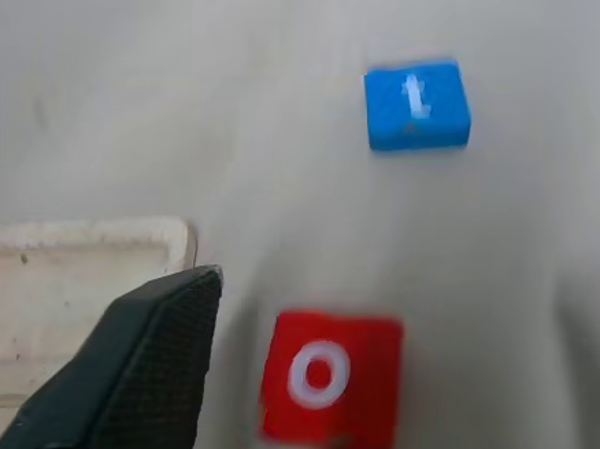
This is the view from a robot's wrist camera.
Grasp planning: width of the blue block?
27 millimetres.
